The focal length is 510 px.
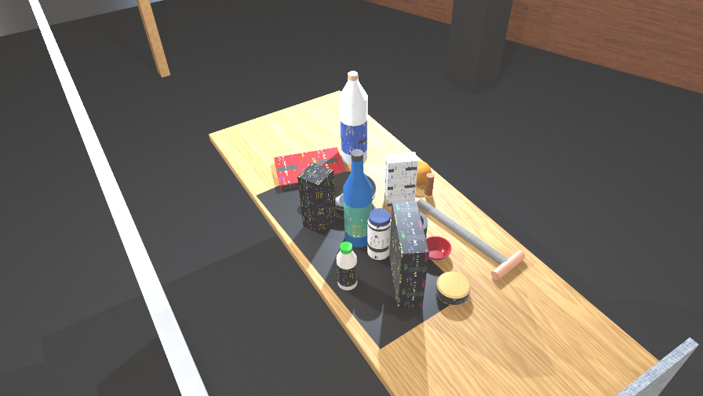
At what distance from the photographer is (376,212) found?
1316mm

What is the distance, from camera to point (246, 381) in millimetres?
2106

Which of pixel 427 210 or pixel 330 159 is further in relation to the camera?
pixel 330 159

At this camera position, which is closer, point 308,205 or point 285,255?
point 308,205

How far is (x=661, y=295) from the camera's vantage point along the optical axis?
2.381m

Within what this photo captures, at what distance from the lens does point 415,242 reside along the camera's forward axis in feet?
3.797

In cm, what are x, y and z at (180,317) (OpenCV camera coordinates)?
(-78.4, 54.6, 234.6)

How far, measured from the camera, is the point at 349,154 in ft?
5.466

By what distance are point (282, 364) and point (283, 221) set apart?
918 mm

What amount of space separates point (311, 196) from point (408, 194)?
1.017 feet

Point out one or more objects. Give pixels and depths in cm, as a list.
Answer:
- book (301, 161): 167.6 cm
- bottle (347, 266): 125.0 cm
- can (453, 287): 126.8 cm
- box (408, 254): 113.4 cm

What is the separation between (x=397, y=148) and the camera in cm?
175.6

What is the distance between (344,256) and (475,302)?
0.350 m

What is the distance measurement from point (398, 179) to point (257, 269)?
1.294 m

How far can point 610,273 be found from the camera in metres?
2.485

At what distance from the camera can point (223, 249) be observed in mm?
2649

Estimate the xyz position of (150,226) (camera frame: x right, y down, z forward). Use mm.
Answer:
(-1096, 156, 2783)

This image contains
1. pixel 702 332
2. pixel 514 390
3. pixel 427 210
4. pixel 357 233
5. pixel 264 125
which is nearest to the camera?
pixel 514 390
